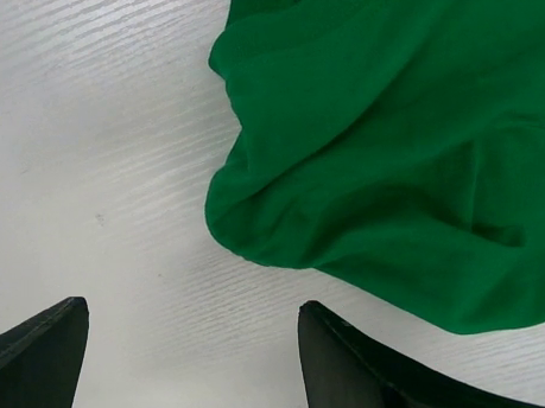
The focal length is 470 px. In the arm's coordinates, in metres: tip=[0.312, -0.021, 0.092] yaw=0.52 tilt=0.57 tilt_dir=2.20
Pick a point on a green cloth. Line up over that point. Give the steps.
Green cloth: pixel (410, 159)
Spot straight below the gripper: (206, 240)
Offset right in the picture ≈ 0.086 m
Offset up in the picture ≈ 0.041 m
Picture right, in the arm's axes = (cos(yaw), sin(yaw)) = (cos(0.52), sin(0.52)) = (0.868, 0.497)
Picture up, in the arm's axes = (-sin(yaw), cos(yaw)) = (-0.497, 0.868)
Move = offset right × picture right + offset up × picture up = 0.086 × (0.868, 0.497) + 0.041 × (-0.497, 0.868) = (0.054, 0.078) m
New position = tip + move = (0.312, -0.021) + (0.054, 0.078) = (0.366, 0.057) m
Length of the move = √(0.054² + 0.078²) = 0.095 m
Already lined up (within 0.02 m)? 0.095 ≥ 0.02, so no
